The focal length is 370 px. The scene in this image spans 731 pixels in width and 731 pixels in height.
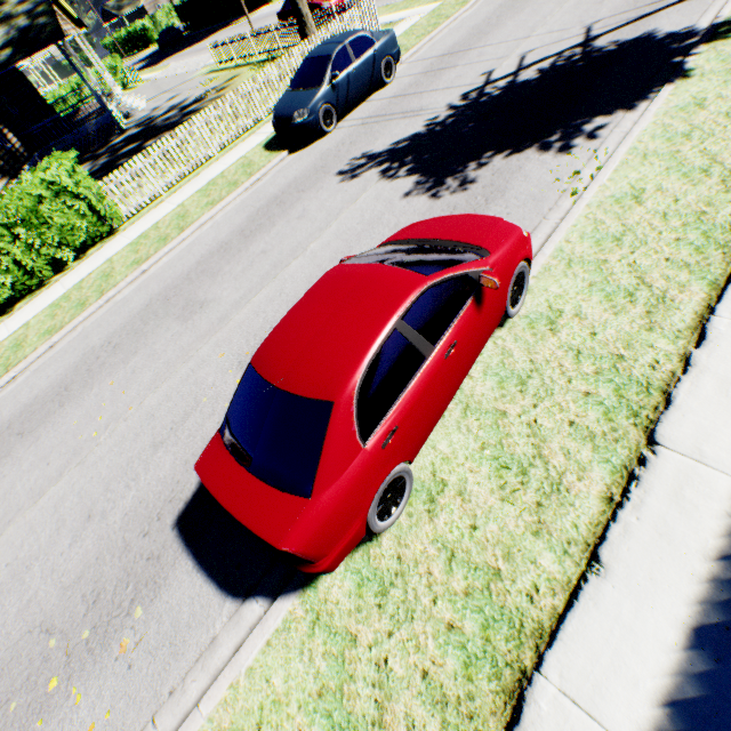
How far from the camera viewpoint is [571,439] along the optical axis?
372 centimetres

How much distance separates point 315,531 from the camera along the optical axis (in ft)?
9.62

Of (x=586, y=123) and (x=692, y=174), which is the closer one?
(x=692, y=174)

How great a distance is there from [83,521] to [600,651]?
20.8 ft

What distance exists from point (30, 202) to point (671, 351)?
14831 mm

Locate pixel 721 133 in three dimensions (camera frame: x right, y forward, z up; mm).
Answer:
(5483, 5633, 3582)

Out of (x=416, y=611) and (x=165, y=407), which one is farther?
(x=165, y=407)

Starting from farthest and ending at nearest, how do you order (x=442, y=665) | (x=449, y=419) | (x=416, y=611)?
1. (x=449, y=419)
2. (x=416, y=611)
3. (x=442, y=665)

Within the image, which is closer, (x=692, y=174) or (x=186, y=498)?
(x=186, y=498)

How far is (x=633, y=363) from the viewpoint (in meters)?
3.97

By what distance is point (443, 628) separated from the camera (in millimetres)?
3145

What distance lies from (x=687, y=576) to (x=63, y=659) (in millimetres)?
6332

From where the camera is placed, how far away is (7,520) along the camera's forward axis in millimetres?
5770

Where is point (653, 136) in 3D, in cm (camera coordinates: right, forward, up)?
(481, 609, 382)

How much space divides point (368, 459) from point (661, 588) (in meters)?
2.50

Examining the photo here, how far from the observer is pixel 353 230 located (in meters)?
7.54

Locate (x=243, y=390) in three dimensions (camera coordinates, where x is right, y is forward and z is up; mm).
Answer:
(-1236, 3715, -250)

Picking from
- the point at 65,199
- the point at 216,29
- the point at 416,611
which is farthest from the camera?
the point at 216,29

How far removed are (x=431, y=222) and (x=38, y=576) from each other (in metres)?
7.25

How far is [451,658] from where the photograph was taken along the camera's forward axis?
9.89ft

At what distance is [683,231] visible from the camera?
4.78 metres

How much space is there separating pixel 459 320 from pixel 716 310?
292cm

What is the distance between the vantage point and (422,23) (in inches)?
587
